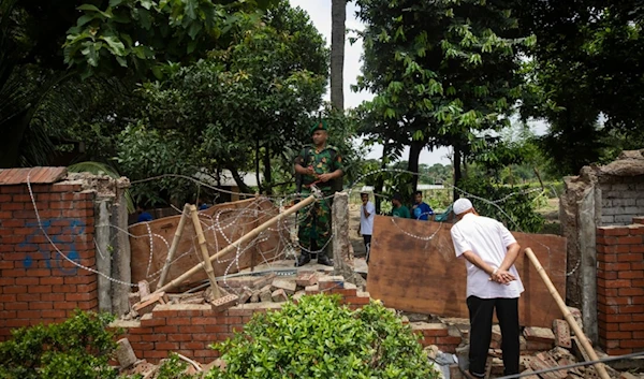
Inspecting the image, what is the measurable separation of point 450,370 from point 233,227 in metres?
2.91

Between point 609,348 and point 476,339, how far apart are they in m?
1.53

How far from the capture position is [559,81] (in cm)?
1337

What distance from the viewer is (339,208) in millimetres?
4715

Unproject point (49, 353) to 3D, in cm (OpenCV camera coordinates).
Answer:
(-199, 120, 322)

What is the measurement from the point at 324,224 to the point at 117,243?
2.40 meters

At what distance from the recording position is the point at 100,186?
465cm

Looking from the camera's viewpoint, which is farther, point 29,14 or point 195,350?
point 29,14

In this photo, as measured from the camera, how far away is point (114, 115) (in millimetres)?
15023

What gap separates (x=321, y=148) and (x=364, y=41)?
14.3 feet

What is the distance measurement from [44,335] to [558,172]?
1832 cm

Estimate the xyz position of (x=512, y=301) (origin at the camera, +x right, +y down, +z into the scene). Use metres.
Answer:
(1.65, 0.97, 3.82)

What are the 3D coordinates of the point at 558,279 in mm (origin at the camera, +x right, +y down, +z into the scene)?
(2435, 928, 4535)

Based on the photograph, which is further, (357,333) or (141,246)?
(141,246)

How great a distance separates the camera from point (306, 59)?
55.7 feet

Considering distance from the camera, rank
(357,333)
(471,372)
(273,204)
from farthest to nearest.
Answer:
(273,204) → (471,372) → (357,333)

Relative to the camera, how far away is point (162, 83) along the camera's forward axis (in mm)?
7742

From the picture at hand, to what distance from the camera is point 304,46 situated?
56.1 ft

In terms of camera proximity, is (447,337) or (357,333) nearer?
(357,333)

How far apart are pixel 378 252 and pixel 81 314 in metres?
2.80

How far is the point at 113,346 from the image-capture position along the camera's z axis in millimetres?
3475

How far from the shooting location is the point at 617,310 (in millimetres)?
4309

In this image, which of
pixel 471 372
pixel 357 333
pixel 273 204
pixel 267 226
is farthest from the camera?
pixel 273 204
